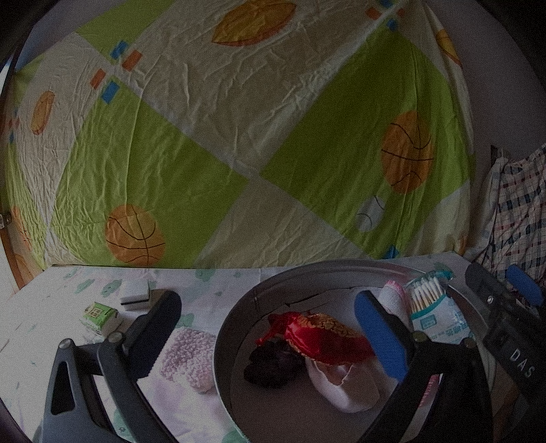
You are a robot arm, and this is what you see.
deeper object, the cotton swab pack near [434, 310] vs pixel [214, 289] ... Pixel [214, 289]
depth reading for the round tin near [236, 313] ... 20 cm
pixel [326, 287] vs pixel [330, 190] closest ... Pixel [326, 287]
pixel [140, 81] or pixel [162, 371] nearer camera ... Pixel [162, 371]
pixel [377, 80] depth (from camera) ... 26 cm
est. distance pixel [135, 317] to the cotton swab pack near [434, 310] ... 40 cm
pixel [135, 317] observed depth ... 26 cm
